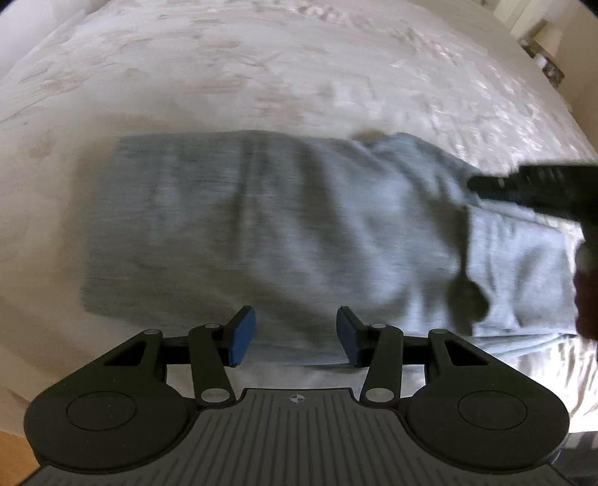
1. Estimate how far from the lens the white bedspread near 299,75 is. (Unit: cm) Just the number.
30.3
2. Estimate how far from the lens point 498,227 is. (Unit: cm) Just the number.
24.8
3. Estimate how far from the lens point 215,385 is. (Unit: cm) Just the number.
6.5
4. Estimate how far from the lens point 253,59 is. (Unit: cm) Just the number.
29.6
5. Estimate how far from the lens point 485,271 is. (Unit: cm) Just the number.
23.0
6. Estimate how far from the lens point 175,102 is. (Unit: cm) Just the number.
24.7
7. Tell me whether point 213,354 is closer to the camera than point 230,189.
yes
